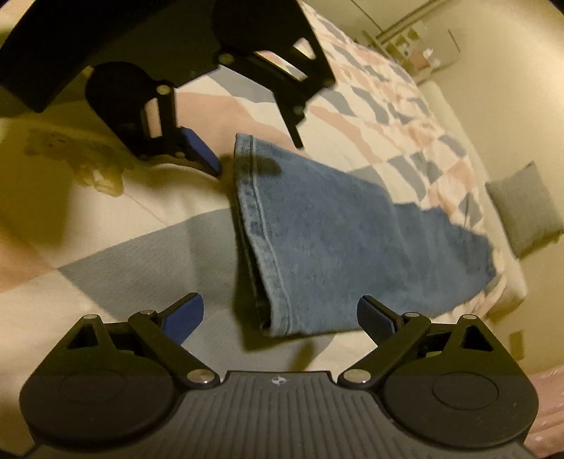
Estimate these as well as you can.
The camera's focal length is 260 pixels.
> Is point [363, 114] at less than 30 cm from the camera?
no
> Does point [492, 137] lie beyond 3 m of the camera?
no
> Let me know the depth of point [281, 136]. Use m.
0.235 m
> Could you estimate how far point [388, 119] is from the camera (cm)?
71.1 cm
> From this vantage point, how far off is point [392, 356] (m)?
0.064 m
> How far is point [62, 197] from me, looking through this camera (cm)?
9.6 cm
